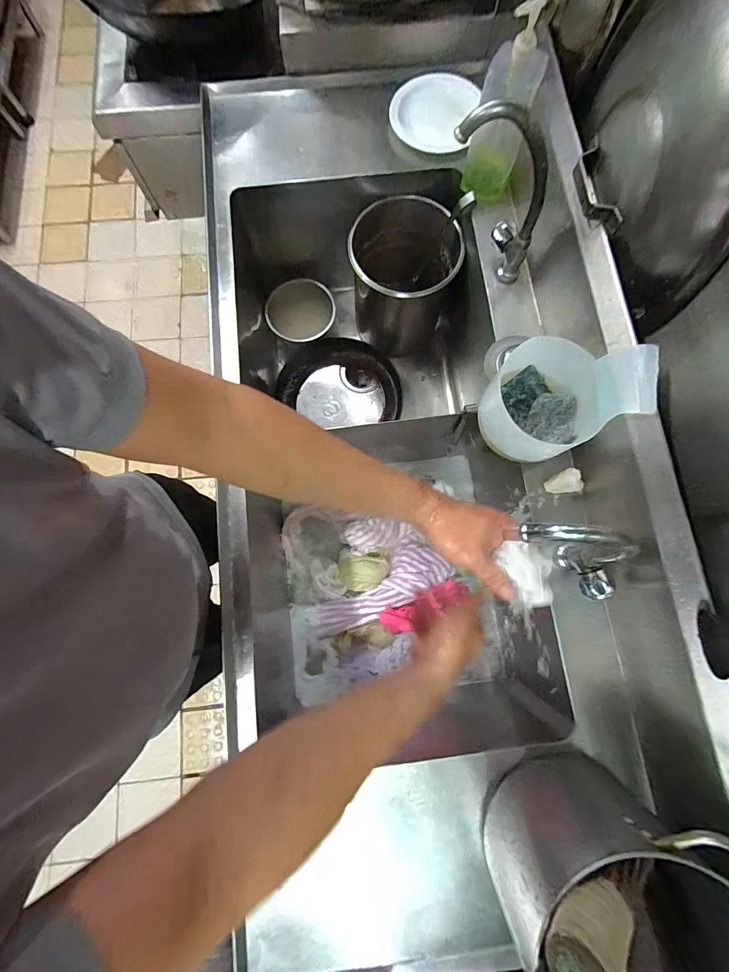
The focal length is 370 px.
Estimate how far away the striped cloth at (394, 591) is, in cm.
83.8
